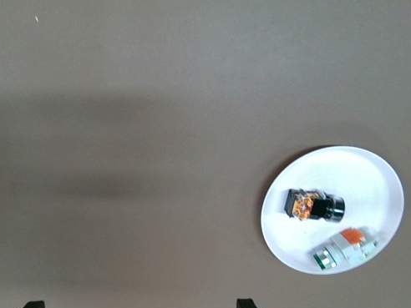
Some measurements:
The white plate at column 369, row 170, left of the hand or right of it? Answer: right
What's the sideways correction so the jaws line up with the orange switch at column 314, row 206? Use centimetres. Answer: 20.7 centimetres right
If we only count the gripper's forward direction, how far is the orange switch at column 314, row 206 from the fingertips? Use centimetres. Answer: about 24.8 centimetres
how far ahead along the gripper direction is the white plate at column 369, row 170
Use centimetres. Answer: about 25.9 centimetres
